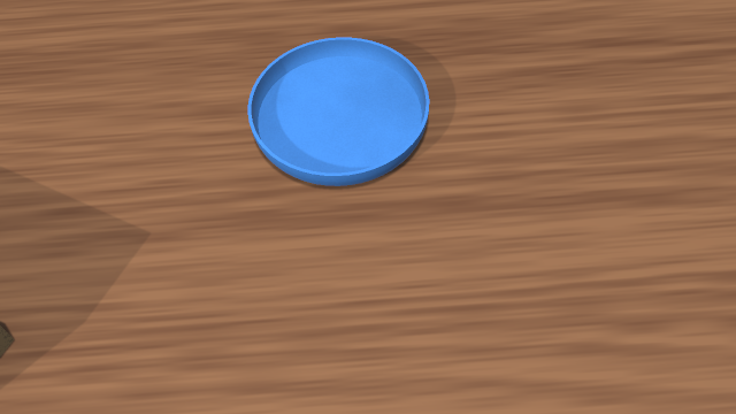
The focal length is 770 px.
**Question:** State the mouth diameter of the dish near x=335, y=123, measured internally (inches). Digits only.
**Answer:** 2.8

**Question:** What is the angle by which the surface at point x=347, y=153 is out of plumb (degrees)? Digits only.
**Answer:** 90

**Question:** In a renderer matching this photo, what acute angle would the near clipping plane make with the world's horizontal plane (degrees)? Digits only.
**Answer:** 33

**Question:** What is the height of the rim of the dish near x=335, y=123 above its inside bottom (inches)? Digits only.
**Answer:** 0.3

